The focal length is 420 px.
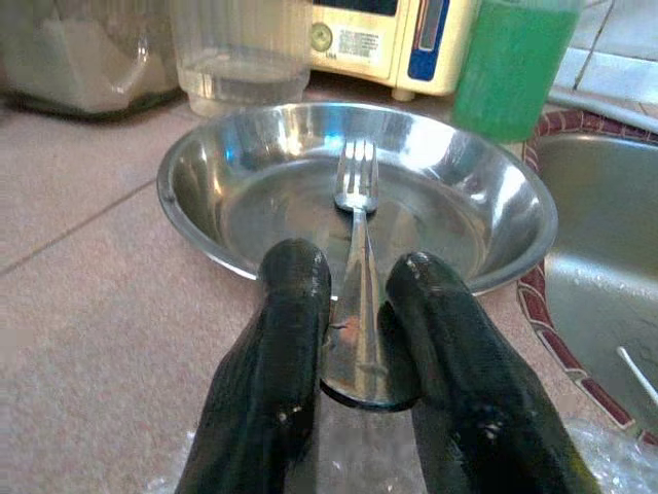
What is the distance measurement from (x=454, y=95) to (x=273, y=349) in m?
0.28

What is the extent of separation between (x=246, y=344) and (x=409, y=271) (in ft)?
0.13

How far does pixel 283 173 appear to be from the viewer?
216mm

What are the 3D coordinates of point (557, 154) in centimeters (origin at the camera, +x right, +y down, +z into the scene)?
(18.8, -7.8, 34.3)

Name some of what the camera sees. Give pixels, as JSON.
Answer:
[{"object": "fork", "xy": [356, 237]}]

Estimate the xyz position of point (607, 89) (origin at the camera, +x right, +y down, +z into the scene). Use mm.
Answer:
(267, -154, 398)

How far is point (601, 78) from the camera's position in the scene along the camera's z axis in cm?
39.5

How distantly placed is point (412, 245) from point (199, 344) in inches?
3.92

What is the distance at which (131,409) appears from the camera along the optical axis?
11.7cm

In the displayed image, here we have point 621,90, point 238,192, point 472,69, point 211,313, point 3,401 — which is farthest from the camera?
point 621,90

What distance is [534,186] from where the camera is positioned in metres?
0.18

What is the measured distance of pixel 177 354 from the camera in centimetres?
13.2

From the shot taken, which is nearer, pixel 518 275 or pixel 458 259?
pixel 518 275

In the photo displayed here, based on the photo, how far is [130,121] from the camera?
0.26 m

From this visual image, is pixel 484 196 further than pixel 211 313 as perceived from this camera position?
Yes

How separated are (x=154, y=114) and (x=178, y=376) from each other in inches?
8.26

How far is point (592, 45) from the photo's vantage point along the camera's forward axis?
38.5 cm

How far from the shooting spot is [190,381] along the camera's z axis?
0.410ft
